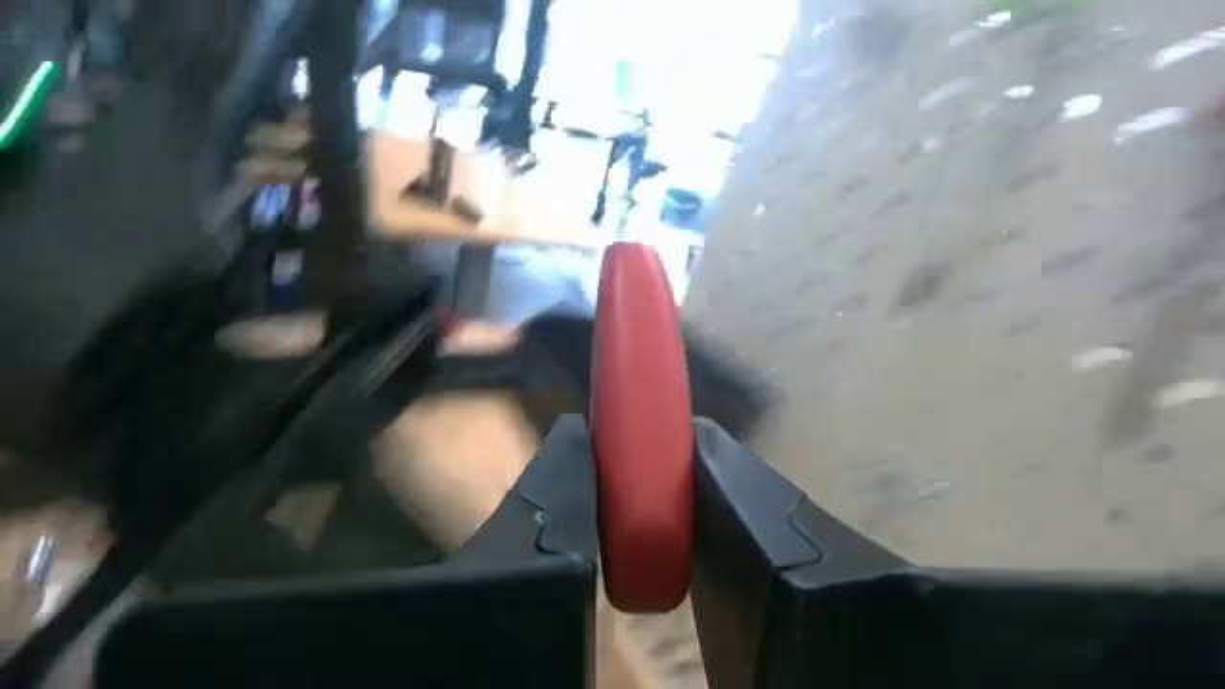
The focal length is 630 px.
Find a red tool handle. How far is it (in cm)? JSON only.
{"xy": [640, 372], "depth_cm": 9.8}
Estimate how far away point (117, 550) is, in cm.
14.1
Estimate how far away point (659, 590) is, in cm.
8.1
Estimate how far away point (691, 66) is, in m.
4.126
